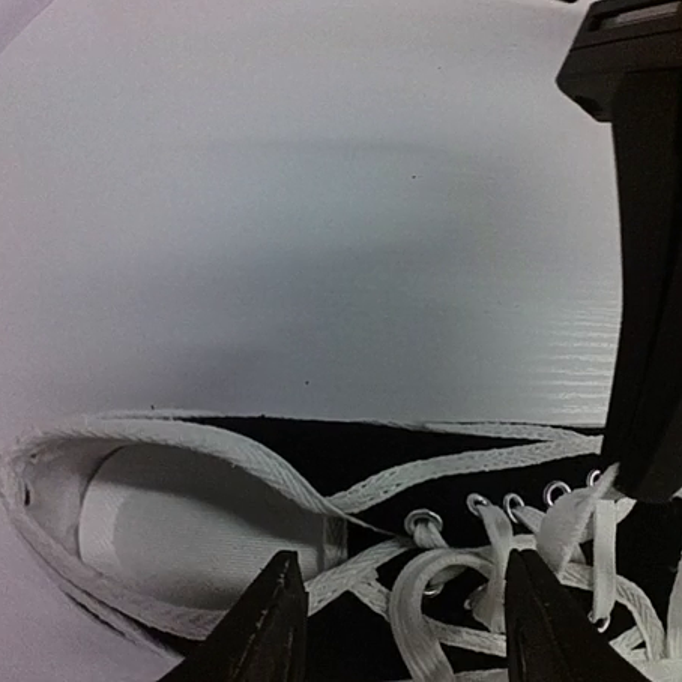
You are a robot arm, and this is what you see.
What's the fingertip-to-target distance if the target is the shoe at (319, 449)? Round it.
4 cm
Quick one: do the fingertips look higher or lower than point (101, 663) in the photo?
higher
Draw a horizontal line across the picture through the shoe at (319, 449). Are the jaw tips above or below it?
below
